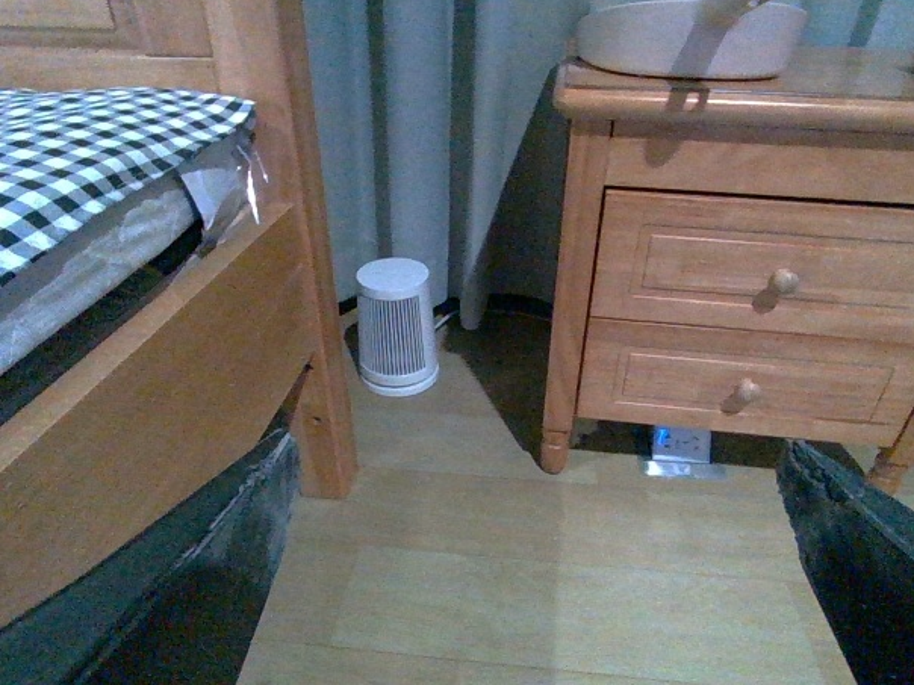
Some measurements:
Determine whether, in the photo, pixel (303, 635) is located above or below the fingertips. below
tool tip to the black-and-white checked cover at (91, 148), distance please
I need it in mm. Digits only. 362
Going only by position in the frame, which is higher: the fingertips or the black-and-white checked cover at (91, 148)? the black-and-white checked cover at (91, 148)
